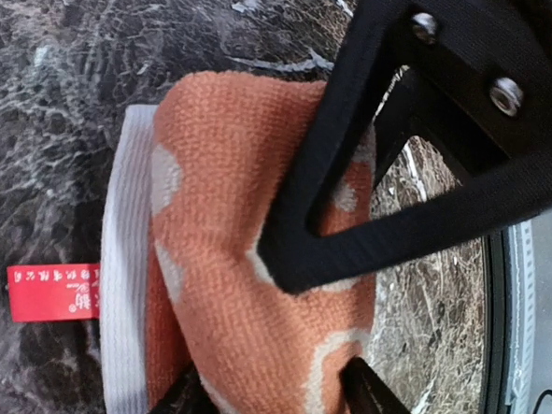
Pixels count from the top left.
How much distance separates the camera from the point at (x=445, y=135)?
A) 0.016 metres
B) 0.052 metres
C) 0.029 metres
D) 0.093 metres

D

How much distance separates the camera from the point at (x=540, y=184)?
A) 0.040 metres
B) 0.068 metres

A

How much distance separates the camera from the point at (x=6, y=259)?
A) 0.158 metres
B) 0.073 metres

B

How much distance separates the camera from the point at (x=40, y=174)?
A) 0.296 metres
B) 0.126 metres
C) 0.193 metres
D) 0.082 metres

D

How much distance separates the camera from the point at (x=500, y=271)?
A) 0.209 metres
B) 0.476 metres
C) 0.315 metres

A

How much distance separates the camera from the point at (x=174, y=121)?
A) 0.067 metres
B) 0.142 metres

A

